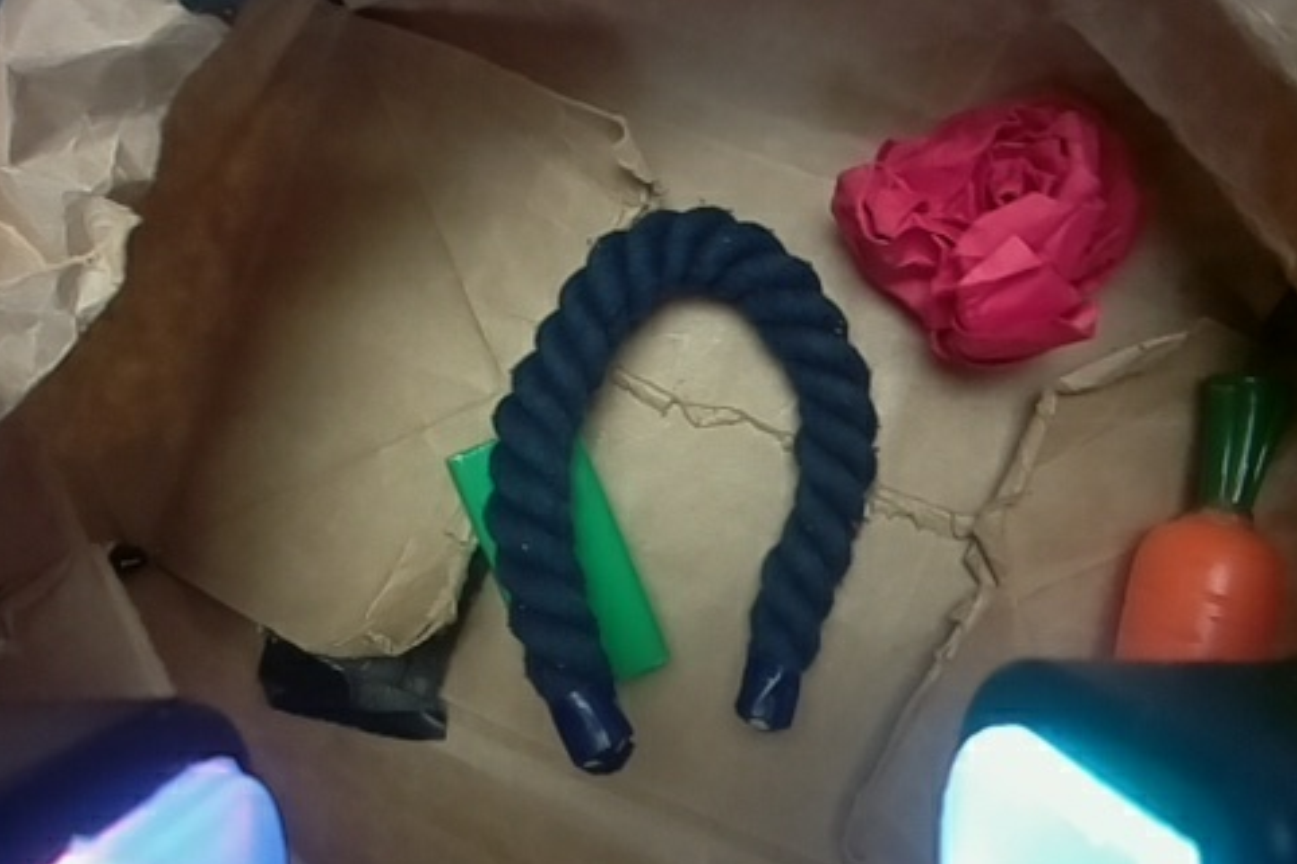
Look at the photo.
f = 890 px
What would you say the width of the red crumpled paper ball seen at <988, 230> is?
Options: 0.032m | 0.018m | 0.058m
0.058m
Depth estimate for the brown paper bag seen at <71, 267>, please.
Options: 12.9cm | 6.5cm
12.9cm
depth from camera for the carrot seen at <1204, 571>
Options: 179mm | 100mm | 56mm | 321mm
179mm
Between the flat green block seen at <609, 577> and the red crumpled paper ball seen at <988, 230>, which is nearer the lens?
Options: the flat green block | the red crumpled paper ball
the red crumpled paper ball
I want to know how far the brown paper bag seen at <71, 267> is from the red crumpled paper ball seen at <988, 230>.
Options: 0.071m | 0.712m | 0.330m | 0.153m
0.153m
